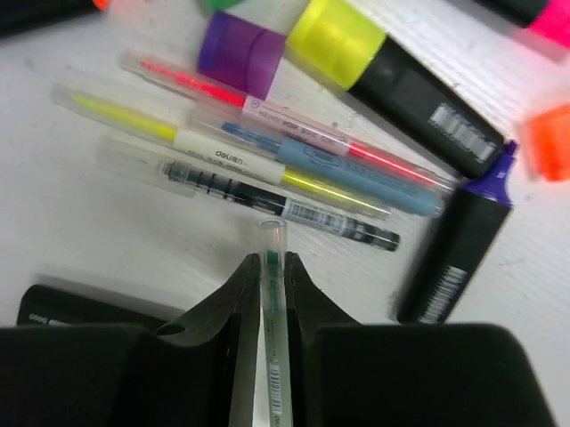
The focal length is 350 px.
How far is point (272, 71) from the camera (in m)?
0.139
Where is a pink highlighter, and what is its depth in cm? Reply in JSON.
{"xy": [545, 17], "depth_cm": 14.0}
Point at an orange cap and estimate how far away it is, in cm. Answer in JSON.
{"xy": [547, 129], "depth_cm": 15.8}
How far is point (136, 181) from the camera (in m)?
0.159
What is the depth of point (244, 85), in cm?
14.2
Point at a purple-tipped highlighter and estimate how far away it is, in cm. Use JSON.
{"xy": [476, 213], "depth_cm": 15.8}
